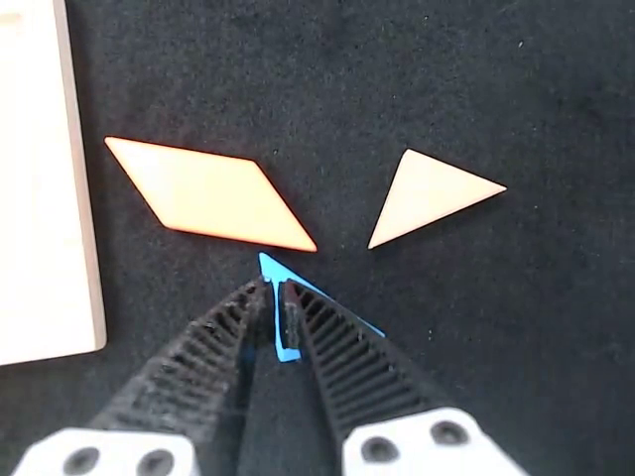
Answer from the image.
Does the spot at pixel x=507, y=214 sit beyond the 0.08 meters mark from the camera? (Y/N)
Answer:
Y.
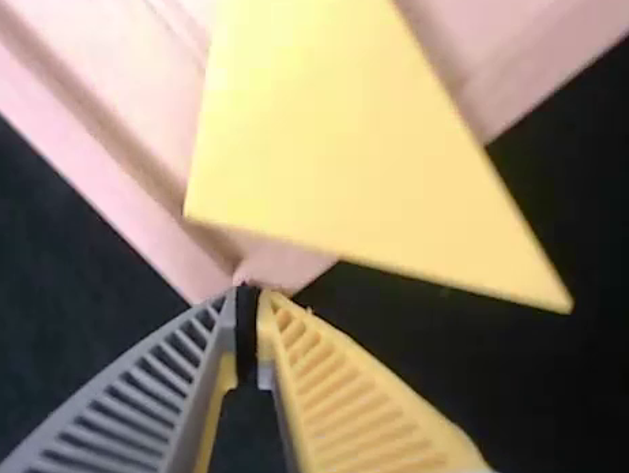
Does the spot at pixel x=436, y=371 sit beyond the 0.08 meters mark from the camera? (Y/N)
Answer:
Y.
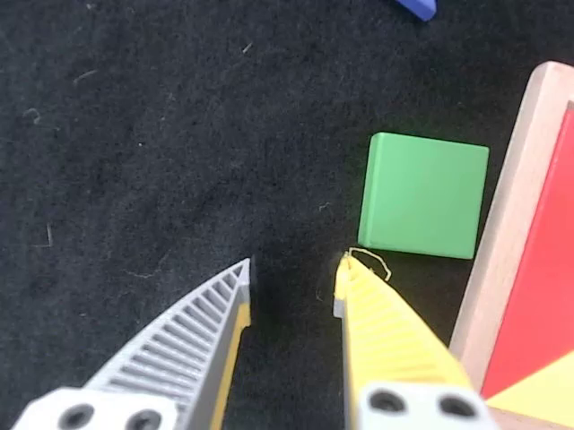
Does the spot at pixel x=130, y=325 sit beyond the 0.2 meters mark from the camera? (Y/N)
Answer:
N.
